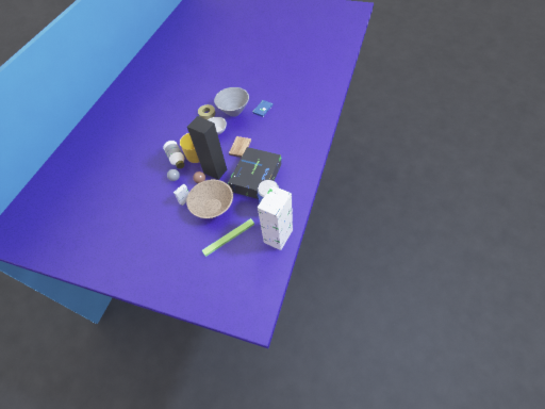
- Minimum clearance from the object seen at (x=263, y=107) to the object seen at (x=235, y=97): 37 millimetres
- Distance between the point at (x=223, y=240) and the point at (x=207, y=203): 158 millimetres
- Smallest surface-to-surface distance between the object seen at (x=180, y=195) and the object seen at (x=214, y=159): 103 millimetres
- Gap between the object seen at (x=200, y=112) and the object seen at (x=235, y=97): 34 millimetres
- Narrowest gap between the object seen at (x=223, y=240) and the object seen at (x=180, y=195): 195 millimetres
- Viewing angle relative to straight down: 34 deg
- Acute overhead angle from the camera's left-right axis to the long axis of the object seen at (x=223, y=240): 36 deg
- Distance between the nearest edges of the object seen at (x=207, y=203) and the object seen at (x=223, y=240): 63 millimetres
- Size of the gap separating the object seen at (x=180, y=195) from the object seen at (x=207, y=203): 12 millimetres
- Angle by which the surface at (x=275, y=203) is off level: 0 deg
